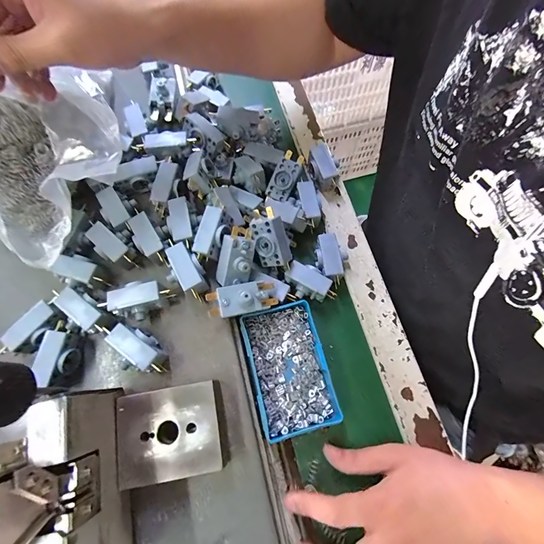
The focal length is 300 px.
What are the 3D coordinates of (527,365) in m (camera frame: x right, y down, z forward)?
(0.179, 0.065, 0.212)

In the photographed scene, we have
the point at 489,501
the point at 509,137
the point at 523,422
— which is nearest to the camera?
the point at 509,137

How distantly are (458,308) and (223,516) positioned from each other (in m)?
0.253

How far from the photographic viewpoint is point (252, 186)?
343 millimetres

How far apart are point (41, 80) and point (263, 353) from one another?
0.292m

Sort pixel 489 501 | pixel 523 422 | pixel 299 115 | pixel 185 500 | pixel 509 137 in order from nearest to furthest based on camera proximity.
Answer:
1. pixel 509 137
2. pixel 489 501
3. pixel 185 500
4. pixel 523 422
5. pixel 299 115

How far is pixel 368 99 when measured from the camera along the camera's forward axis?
85.4 cm

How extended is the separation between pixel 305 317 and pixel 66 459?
0.215 m

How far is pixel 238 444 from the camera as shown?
0.851 ft

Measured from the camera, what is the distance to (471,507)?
0.709 ft

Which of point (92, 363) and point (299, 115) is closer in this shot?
point (92, 363)

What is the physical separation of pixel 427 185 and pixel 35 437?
13.52 inches

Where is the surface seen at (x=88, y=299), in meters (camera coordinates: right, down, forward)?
(-0.169, 0.026, 0.278)

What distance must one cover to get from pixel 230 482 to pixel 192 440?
2.00 inches

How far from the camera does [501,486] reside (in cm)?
21.9

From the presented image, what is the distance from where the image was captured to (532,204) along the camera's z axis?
0.176 meters

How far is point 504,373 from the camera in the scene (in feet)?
0.796

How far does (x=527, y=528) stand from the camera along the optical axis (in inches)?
8.24

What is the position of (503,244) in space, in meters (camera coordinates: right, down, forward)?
(0.157, -0.018, 0.205)

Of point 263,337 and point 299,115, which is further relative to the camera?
point 299,115

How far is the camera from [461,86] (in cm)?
20.7

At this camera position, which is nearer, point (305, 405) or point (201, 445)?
point (201, 445)

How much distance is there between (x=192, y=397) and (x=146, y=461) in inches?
2.22
